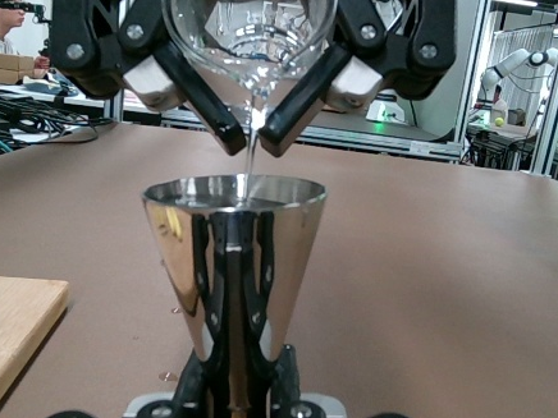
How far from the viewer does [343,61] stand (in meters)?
0.185

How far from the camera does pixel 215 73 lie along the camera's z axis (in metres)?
0.178

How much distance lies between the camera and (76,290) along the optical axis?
0.382m

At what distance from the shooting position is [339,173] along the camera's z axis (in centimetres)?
103.0

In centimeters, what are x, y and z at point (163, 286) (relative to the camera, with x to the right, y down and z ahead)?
(-9.5, 6.4, 40.9)

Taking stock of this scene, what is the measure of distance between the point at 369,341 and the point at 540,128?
1.252 metres

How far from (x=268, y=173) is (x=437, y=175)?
44.6cm

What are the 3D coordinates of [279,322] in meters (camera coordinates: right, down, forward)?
(0.000, 0.028, 0.123)

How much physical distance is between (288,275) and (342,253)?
435 mm

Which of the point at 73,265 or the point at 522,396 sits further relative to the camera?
the point at 73,265

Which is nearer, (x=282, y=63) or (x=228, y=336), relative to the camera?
(x=228, y=336)

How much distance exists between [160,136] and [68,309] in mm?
920

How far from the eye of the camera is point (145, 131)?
1267 mm

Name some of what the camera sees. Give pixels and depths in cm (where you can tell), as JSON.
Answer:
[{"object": "tumbler", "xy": [247, 3], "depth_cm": 18.8}, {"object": "shiny steel jigger", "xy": [234, 246], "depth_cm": 10.7}, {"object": "thin clear stream", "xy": [250, 157]}]

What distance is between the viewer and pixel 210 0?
0.615ft

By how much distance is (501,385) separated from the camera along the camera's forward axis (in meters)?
0.332

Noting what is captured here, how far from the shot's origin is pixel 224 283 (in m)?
0.111

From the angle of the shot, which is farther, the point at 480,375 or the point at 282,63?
the point at 480,375
